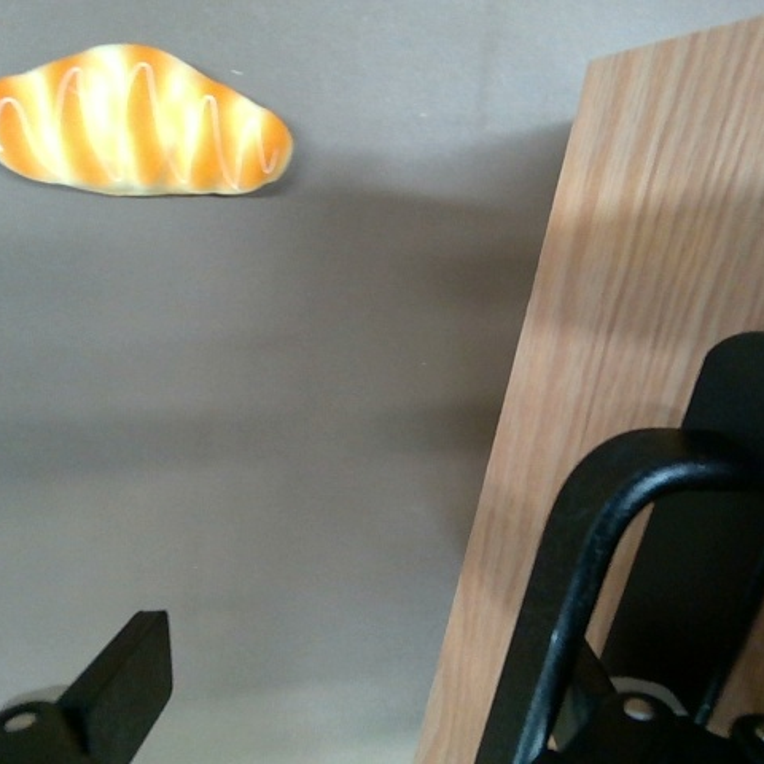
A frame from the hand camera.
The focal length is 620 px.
In tool terms, how much left/right and up/down until the tool tip points at the handle seen at (596, 557)? No need to be exact.
=> 2 inches right, 1 inch up
